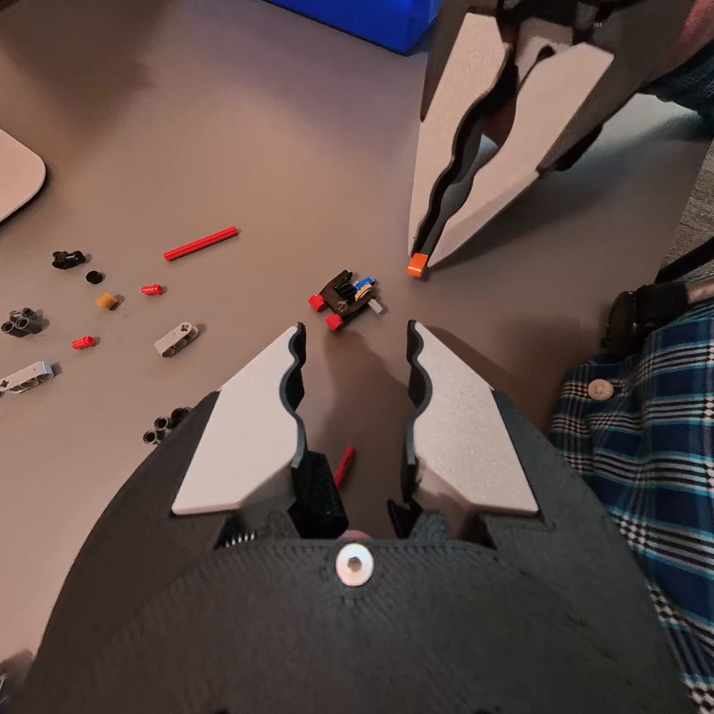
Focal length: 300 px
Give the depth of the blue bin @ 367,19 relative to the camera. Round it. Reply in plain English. Seen from the camera, the blue bin @ 367,19 lies at a depth of 24 centimeters.
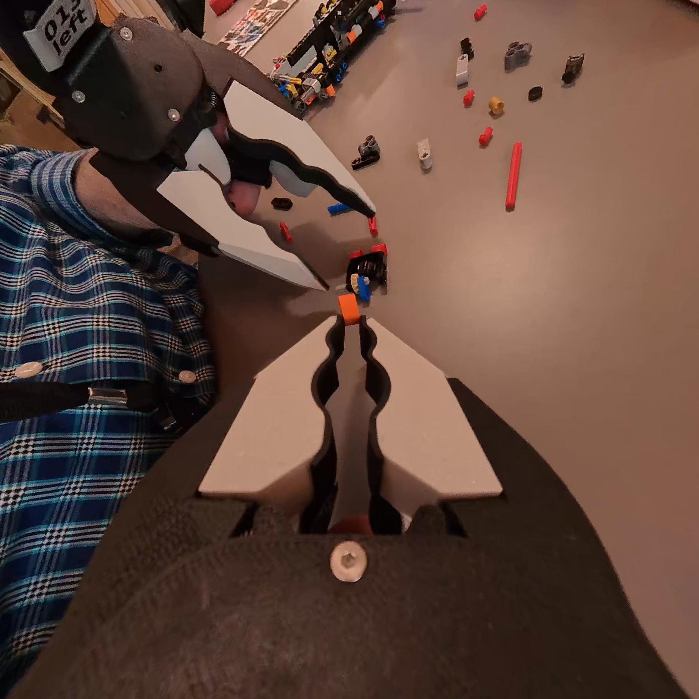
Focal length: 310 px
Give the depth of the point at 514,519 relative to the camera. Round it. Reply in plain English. Seen from the camera, the point at 514,519 lies at a depth of 6 centimeters.
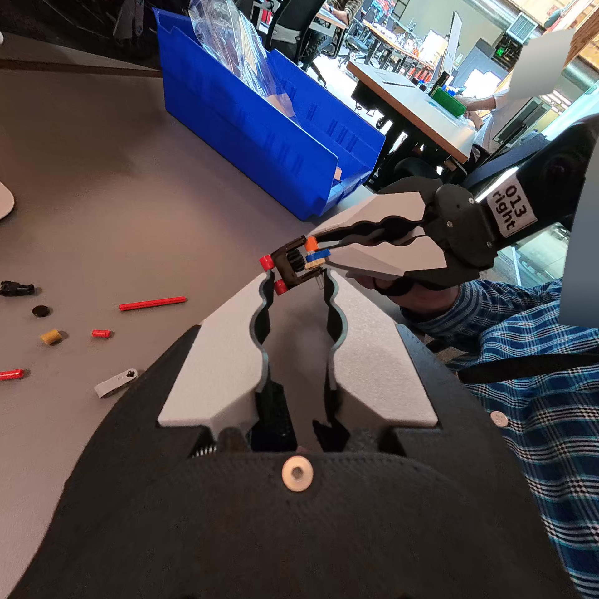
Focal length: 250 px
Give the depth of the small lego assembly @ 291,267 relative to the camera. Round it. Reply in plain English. Seen from the camera, the small lego assembly @ 291,267 lies at a depth of 15 centimeters.
